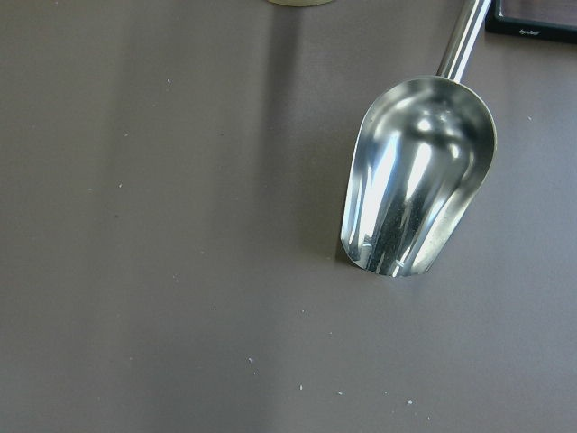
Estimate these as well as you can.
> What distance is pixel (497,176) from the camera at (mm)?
The depth is 333 mm.
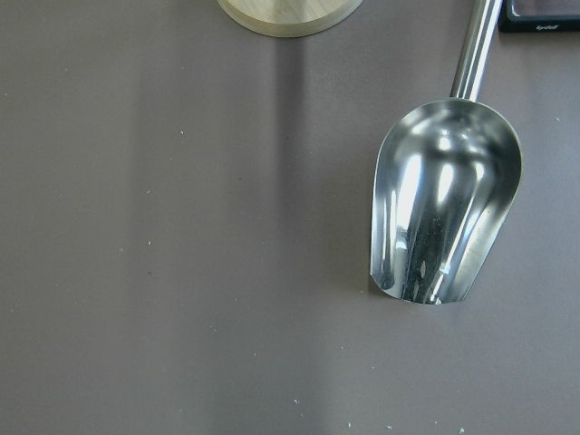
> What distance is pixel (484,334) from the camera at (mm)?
The depth is 309 mm.
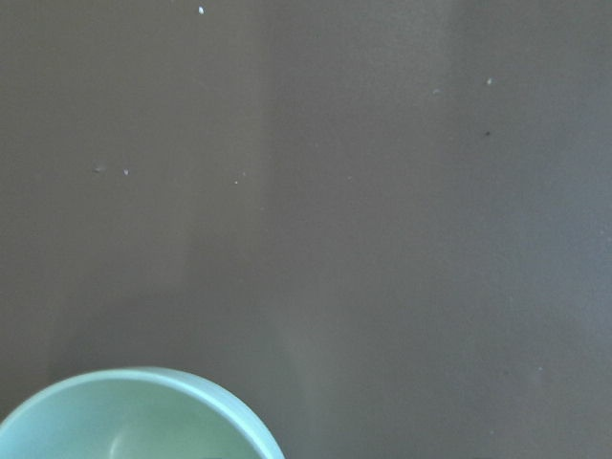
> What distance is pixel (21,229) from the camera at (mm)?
The depth is 230 mm.
